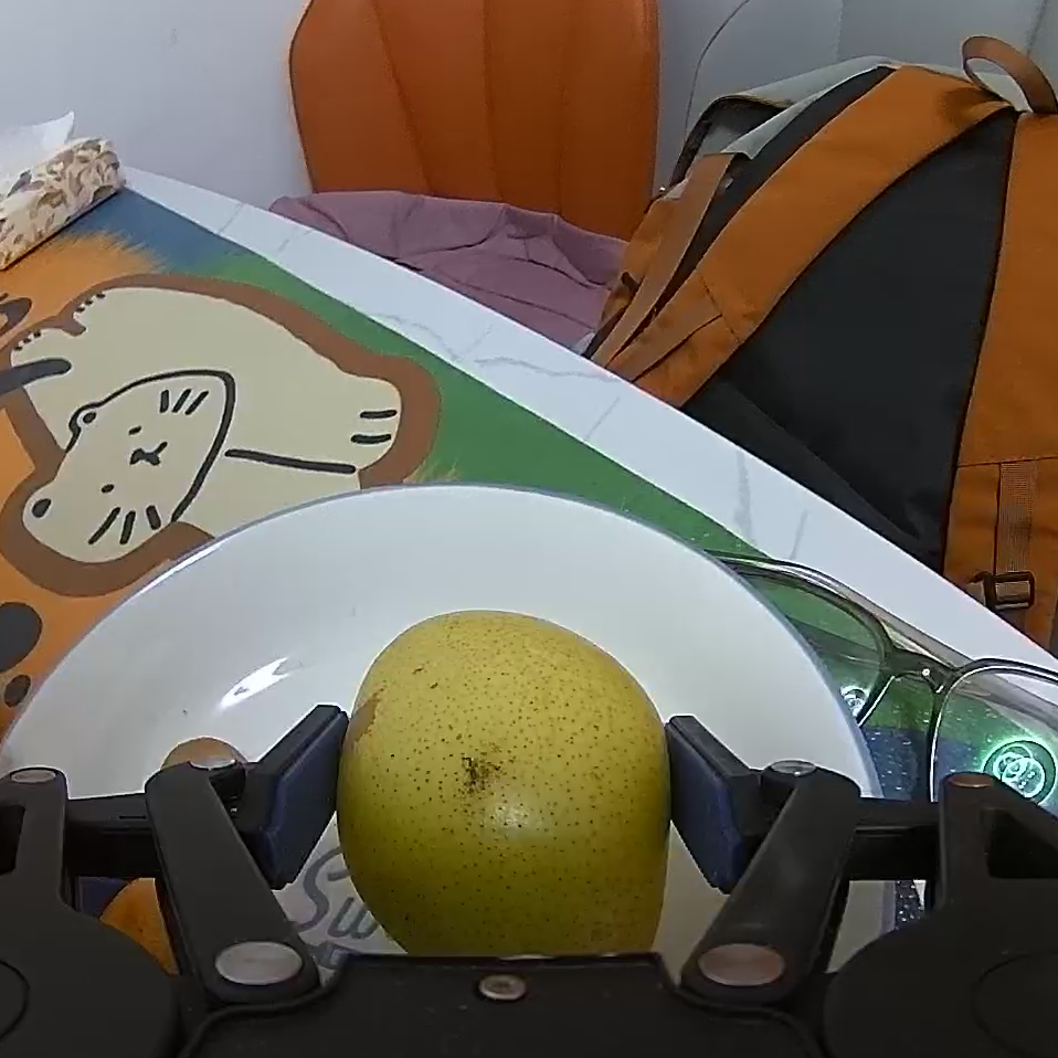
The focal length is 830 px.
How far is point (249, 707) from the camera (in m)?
0.215
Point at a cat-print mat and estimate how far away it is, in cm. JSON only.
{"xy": [126, 463], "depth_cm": 33.0}
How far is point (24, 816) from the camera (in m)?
0.076
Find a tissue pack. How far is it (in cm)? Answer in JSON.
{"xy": [38, 198], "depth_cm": 55.1}
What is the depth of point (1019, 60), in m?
0.333
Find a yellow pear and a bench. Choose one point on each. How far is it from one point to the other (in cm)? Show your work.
Yellow pear: at (507, 783), depth ≈ 11.2 cm
Bench: at (479, 341), depth ≈ 34.8 cm
Offset across the image ≈ 11.6 cm
Depth offset = 34.8 - 11.2 = 23.6 cm
Distance = √(offset across the image² + depth offset²) = √(11.6² + 23.6²) = 26.3 cm
